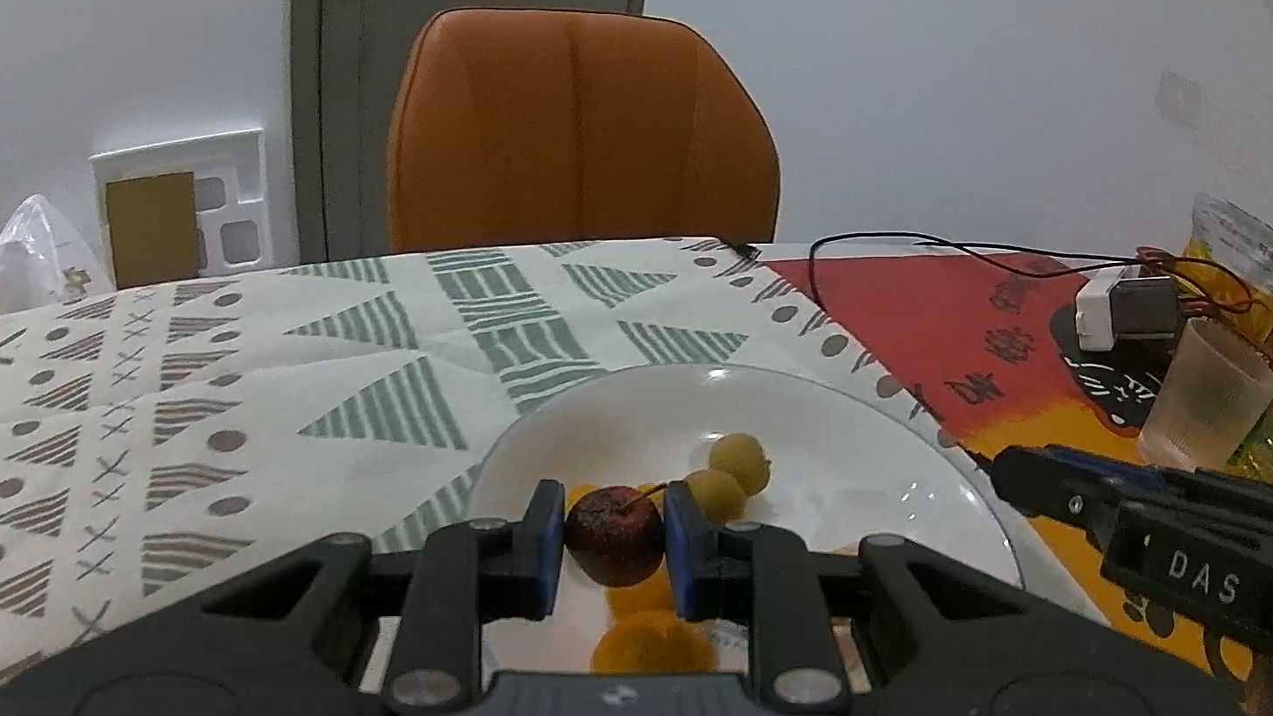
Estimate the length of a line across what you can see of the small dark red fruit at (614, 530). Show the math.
True span ~ 2.1 cm
Edges: (614, 486), (614, 586)
Apparent span = 586 - 486 = 100 px
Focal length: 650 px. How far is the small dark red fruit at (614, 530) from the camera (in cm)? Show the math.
Distance = focal length * true span / apparent span = 650 * 2.1 / 100 = 13.7 cm
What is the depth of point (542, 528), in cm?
10.9
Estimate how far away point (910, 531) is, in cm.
24.9
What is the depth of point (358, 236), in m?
1.59
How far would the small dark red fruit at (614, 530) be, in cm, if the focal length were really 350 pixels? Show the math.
Distance = focal length * true span / apparent span = 350 * 2.1 / 100 = 7.3 cm
